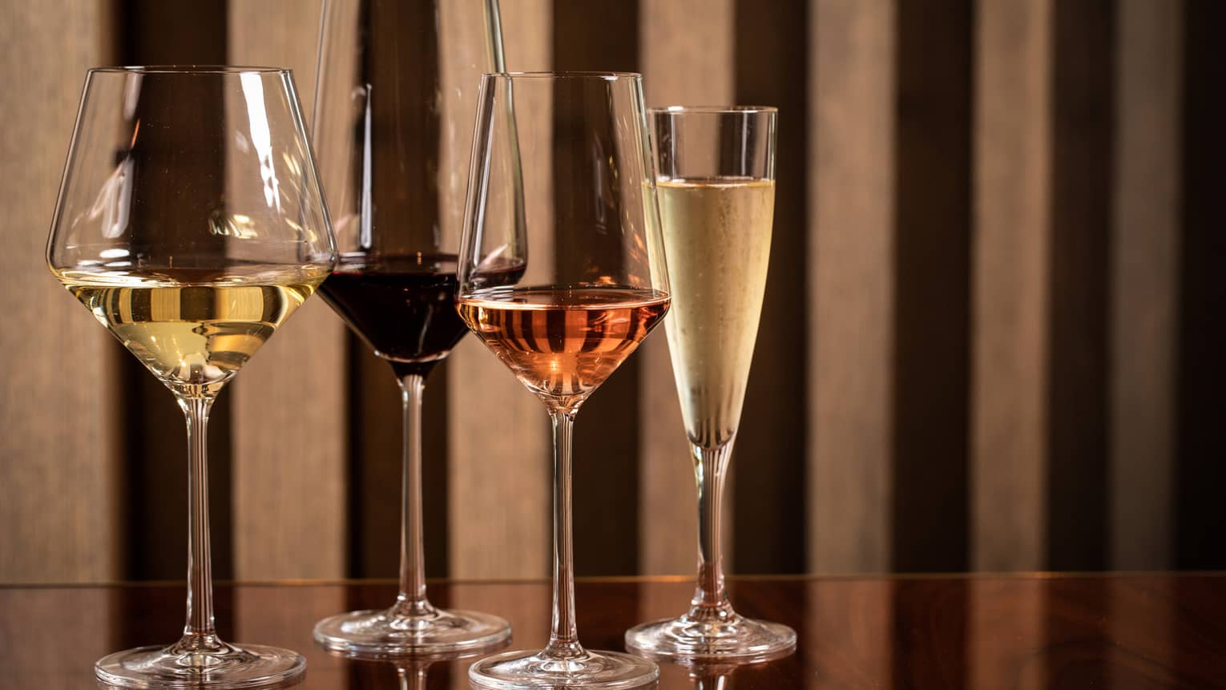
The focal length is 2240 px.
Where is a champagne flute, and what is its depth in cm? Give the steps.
Pixel: (714, 342)
Edges: (709, 655), (719, 111)
Size in the image = sqrt((719 - 709)^2 + (655 - 111)^2) = 544 px
True size: about 21.4 cm
Depth = focal length * true size / size in the image = 2240 * 21.4 / 544 = 88.1 cm
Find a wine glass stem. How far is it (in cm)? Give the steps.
Pixel: (199, 530)
Edges: (196, 398), (201, 648)
Size in the image = sqrt((201 - 196)^2 + (648 - 398)^2) = 250 px
True size: about 8.9 cm
Depth = focal length * true size / size in the image = 2240 * 8.9 / 250 = 79.7 cm
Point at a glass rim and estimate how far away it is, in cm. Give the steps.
Pixel: (187, 70)
Edges: (87, 70), (288, 70)
Size in the image = 288 - 87 = 201 px
True size: about 7.0 cm
Depth = focal length * true size / size in the image = 2240 * 7.0 / 201 = 78.0 cm
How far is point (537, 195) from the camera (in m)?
0.77
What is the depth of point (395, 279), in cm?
88.9
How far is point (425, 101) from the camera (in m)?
0.89
